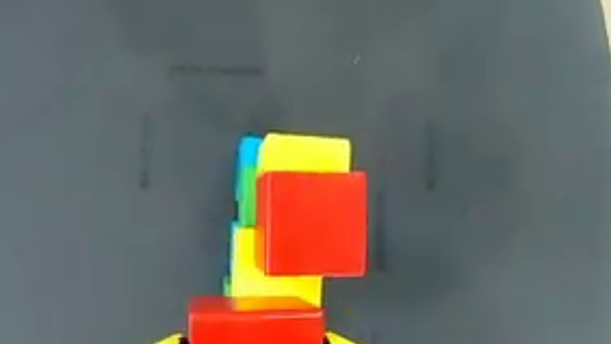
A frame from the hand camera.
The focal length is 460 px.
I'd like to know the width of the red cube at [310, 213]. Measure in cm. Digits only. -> 3.0
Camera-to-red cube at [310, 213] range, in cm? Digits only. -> 12.8
